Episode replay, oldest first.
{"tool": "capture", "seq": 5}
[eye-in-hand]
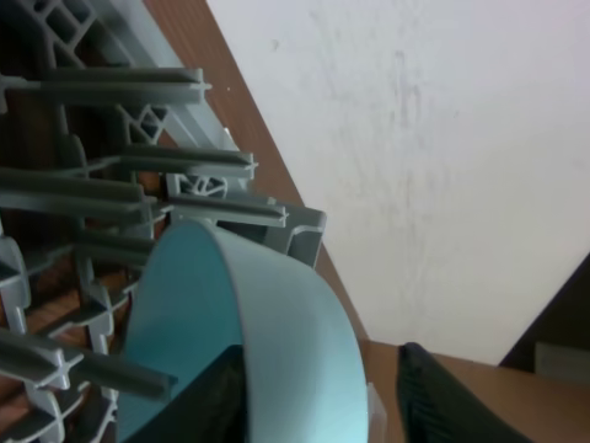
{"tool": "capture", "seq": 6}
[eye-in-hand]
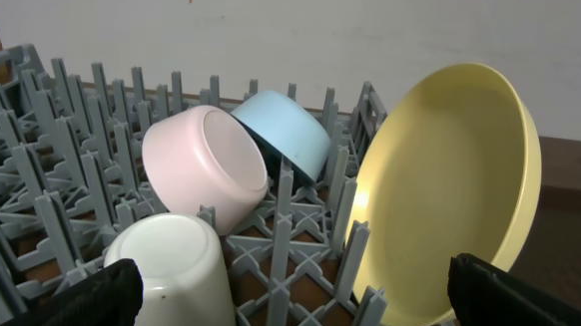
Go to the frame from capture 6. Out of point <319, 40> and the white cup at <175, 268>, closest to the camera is the white cup at <175, 268>.
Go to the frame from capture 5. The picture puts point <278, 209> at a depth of 9.6 inches.
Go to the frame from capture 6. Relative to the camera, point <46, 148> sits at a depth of 15.7 inches.
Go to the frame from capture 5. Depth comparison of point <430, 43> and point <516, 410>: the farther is point <516, 410>.
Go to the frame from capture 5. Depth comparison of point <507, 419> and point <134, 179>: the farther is point <507, 419>.
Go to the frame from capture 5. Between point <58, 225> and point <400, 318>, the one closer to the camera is point <58, 225>.
